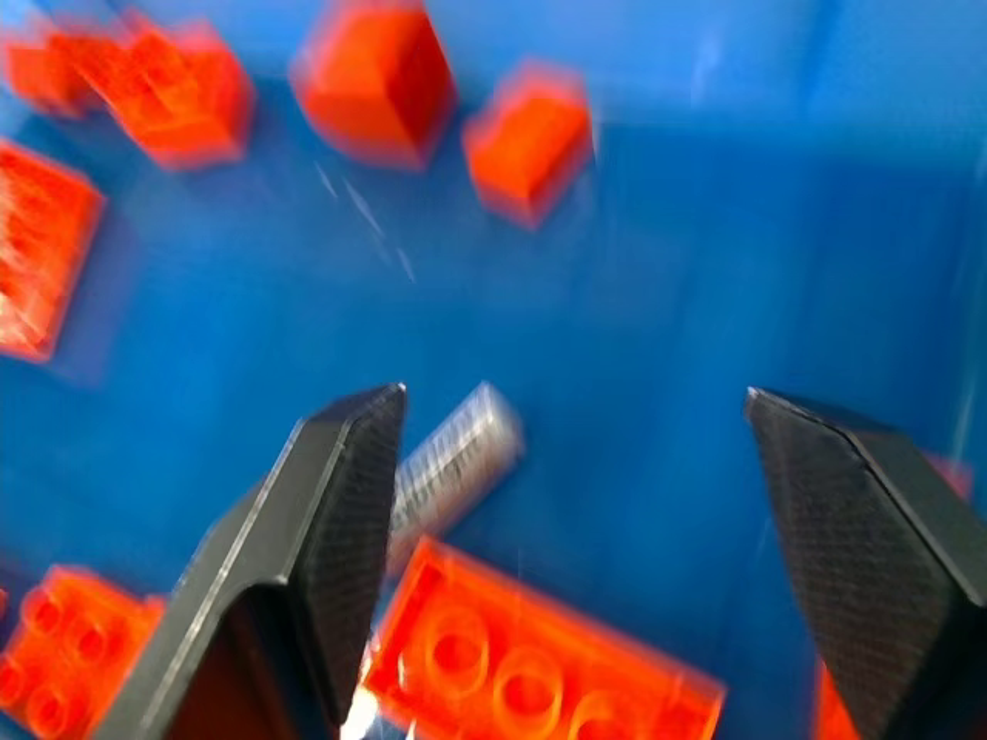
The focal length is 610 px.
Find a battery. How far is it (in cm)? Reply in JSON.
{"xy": [449, 463], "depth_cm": 13.3}
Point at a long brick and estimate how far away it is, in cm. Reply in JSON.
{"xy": [540, 665], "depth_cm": 10.3}
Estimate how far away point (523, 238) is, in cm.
15.8
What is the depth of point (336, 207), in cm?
17.8
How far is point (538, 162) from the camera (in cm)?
15.2
